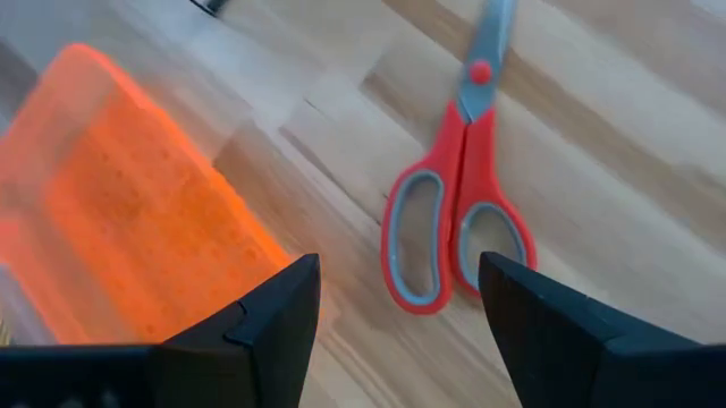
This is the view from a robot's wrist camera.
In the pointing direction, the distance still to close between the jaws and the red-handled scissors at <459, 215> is 0.070 m.
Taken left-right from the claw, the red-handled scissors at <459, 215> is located 0.033 m to the right.
